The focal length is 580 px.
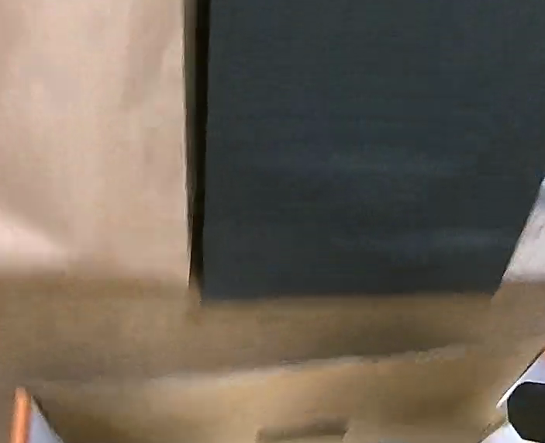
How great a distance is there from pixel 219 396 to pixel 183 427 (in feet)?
0.118

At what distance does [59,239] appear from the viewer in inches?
16.39

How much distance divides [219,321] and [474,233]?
0.209m

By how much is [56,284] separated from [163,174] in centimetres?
13.0

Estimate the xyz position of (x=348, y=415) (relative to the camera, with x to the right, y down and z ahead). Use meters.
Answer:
(0.051, 0.123, 0.355)

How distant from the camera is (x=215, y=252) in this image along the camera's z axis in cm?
41.2

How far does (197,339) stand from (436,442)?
7.25 inches

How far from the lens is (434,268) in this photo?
17.74 inches

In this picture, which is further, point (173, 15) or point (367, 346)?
point (367, 346)

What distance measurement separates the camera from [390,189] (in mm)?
401

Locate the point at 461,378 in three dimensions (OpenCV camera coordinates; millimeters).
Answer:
(127, 98, 357)

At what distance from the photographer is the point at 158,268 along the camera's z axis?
0.432m

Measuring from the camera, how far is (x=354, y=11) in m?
0.322

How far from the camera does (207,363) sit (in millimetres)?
392

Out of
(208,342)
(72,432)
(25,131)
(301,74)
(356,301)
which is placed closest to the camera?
(72,432)

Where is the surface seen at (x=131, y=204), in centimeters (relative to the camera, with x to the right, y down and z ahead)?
(-10.0, -1.3, 40.6)

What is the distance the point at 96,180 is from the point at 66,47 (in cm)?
9.8

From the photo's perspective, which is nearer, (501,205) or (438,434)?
(438,434)

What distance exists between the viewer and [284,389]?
1.075 ft

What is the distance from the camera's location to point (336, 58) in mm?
339

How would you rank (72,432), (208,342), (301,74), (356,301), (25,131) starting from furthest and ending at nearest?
(356,301) → (208,342) → (25,131) → (301,74) → (72,432)

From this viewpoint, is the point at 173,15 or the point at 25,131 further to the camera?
the point at 25,131

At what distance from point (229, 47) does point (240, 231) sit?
0.437 feet
